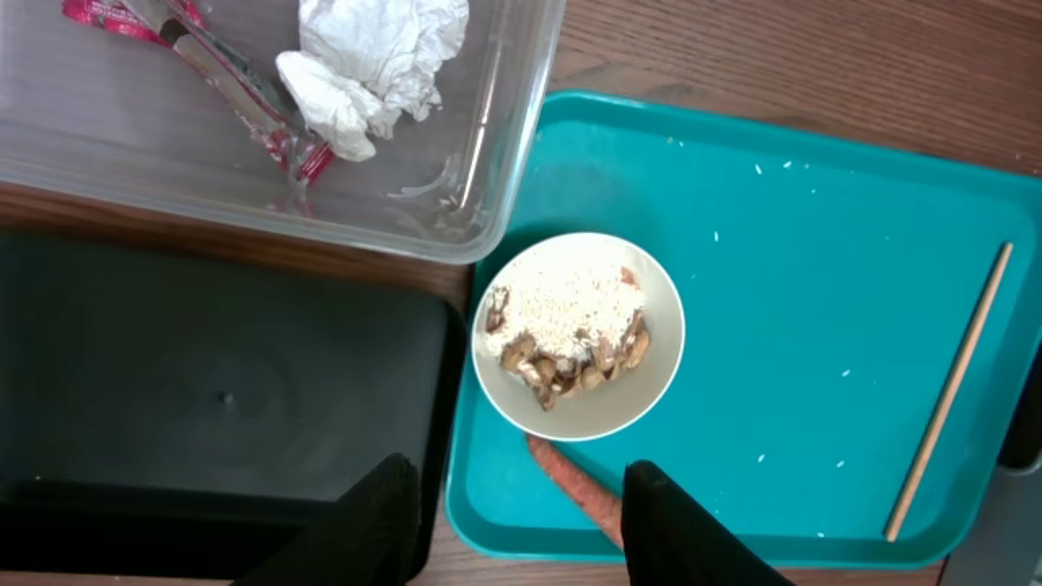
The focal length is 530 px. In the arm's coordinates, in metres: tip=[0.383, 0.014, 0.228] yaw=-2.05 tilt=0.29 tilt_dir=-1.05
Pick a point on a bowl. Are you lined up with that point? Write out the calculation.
Bowl: pixel (595, 414)
Where the gripper would land: (459, 270)
Gap right in the picture ≈ 0.078 m
Gap up in the picture ≈ -0.082 m
Picture right, in the arm's axes = (cos(yaw), sin(yaw)) = (cos(-2.05), sin(-2.05)) = (-0.461, -0.887)
Picture up, in the arm's axes = (-sin(yaw), cos(yaw)) = (0.887, -0.461)
Move = gap right · picture right + gap up · picture up = 0.078 · (-0.461, -0.887) + (-0.082) · (0.887, -0.461) = (-0.109, -0.031) m
New position = tip + move = (0.383, 0.014) + (-0.109, -0.031) = (0.274, -0.017) m
Length of the move = √((-0.109)² + (-0.031)²) = 0.113 m
Lined up (within 0.02 m)? 0.113 ≥ 0.02, so no
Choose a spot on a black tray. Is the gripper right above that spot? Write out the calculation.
Black tray: pixel (215, 383)
Where the gripper would land: (459, 270)
Gap right in the picture ≈ -0.144 m
Gap up in the picture ≈ -0.065 m
Picture right, in the arm's axes = (cos(yaw), sin(yaw)) = (cos(-2.05), sin(-2.05)) = (-0.461, -0.887)
Picture up, in the arm's axes = (-sin(yaw), cos(yaw)) = (0.887, -0.461)
Move = gap right · picture right + gap up · picture up = -0.144 · (-0.461, -0.887) + (-0.065) · (0.887, -0.461) = (0.009, 0.158) m
New position = tip + move = (0.383, 0.014) + (0.009, 0.158) = (0.392, 0.172) m
Length of the move = √(0.009² + 0.158²) = 0.158 m
Lined up (within 0.02 m)? 0.158 ≥ 0.02, so no
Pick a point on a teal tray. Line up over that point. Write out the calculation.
Teal tray: pixel (823, 238)
Where the gripper would land: (459, 270)
Gap right in the picture ≈ 0.240 m
Gap up in the picture ≈ 0.019 m
Picture right, in the arm's axes = (cos(yaw), sin(yaw)) = (cos(-2.05), sin(-2.05)) = (-0.461, -0.887)
Picture up, in the arm's axes = (-sin(yaw), cos(yaw)) = (0.887, -0.461)
Move = gap right · picture right + gap up · picture up = 0.240 · (-0.461, -0.887) + 0.019 · (0.887, -0.461) = (-0.094, -0.222) m
New position = tip + move = (0.383, 0.014) + (-0.094, -0.222) = (0.289, -0.208) m
Length of the move = √((-0.094)² + (-0.222)²) = 0.241 m
Lined up before the move (within 0.02 m)? 0.241 ≥ 0.02, so no
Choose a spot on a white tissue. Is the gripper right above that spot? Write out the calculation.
White tissue: pixel (378, 43)
Where the gripper would land: (459, 270)
Gap right in the picture ≈ -0.038 m
Gap up in the picture ≈ 0.117 m
Picture right, in the arm's axes = (cos(yaw), sin(yaw)) = (cos(-2.05), sin(-2.05)) = (-0.461, -0.887)
Picture up, in the arm's axes = (-sin(yaw), cos(yaw)) = (0.887, -0.461)
Move = gap right · picture right + gap up · picture up = -0.038 · (-0.461, -0.887) + 0.117 · (0.887, -0.461) = (0.121, -0.020) m
New position = tip + move = (0.383, 0.014) + (0.121, -0.020) = (0.504, -0.006) m
Length of the move = √(0.121² + (-0.020)²) = 0.123 m
Lined up (within 0.02 m)? 0.123 ≥ 0.02, so no
